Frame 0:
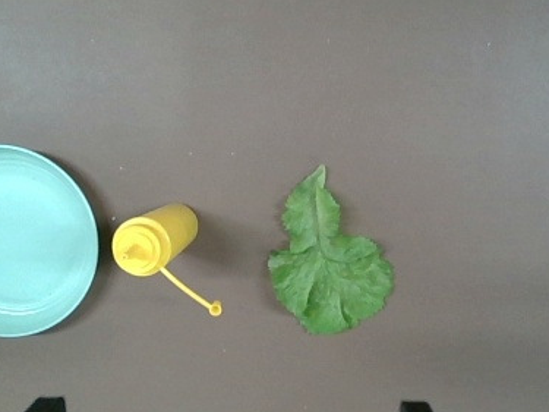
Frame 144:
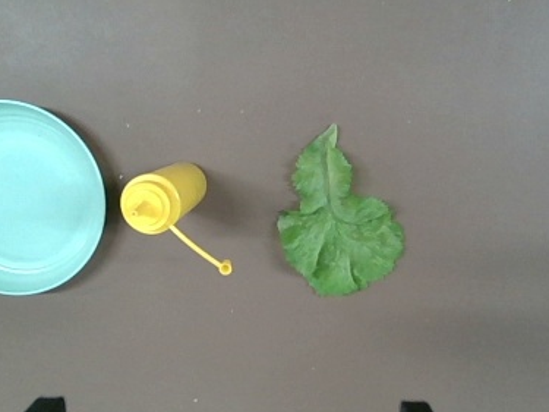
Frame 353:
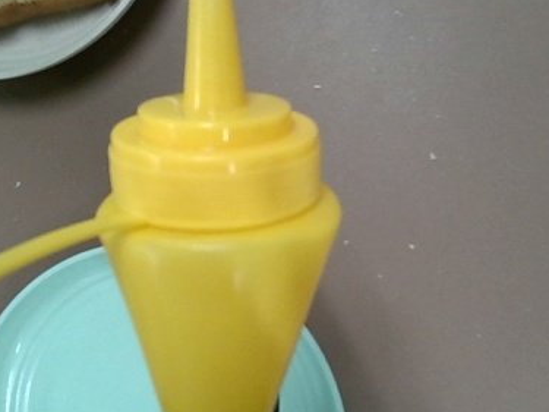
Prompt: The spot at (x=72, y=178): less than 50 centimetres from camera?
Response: yep

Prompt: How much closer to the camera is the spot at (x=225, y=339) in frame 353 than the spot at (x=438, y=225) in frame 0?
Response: 48.2 centimetres

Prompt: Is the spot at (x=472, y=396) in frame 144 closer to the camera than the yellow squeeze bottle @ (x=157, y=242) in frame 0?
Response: nope

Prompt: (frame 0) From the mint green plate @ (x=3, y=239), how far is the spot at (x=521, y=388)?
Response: ~56.9 centimetres

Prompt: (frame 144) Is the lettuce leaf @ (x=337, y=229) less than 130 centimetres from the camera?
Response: yep

